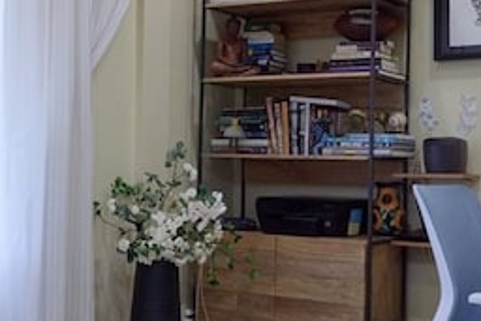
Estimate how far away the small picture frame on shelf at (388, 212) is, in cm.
374.6
